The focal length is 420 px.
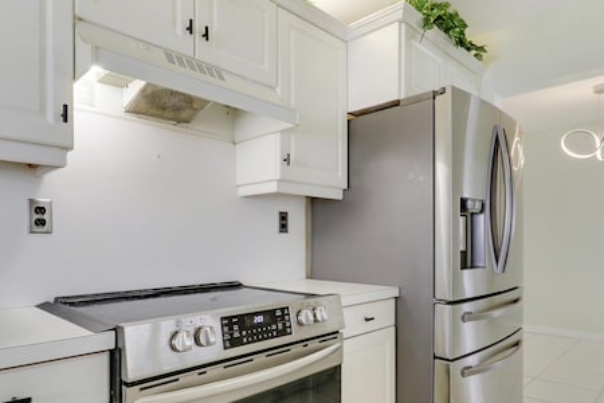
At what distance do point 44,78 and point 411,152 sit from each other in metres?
1.47

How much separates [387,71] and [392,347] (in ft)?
4.61

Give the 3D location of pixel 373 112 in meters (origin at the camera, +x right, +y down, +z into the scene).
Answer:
(0.39, -0.47, 2.27)

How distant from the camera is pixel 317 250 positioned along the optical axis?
242 centimetres

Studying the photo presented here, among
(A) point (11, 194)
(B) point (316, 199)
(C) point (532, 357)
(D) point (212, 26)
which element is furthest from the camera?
(C) point (532, 357)

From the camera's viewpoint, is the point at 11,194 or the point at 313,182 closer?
the point at 11,194

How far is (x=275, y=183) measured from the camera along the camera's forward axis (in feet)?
6.53

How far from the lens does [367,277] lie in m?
2.13

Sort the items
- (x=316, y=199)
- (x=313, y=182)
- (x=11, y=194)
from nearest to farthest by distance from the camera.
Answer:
(x=11, y=194), (x=313, y=182), (x=316, y=199)

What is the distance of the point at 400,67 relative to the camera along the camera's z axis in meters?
2.18

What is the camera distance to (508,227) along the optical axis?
7.06 ft

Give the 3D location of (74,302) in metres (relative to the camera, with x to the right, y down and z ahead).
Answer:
(-0.79, 0.36, 1.48)

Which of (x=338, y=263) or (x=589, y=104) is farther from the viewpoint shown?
(x=589, y=104)

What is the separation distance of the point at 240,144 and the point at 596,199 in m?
4.27

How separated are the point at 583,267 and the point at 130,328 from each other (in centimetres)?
503

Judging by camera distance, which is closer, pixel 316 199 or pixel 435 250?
pixel 435 250

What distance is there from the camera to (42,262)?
152 cm

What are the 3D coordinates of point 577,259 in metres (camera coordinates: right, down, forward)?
(3.15, 0.67, 4.58)

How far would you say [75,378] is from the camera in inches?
40.5

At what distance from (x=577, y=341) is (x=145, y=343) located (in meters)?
4.91

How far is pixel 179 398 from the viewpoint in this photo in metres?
1.11

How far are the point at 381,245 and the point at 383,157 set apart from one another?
0.44 meters

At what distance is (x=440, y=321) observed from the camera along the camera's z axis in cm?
183
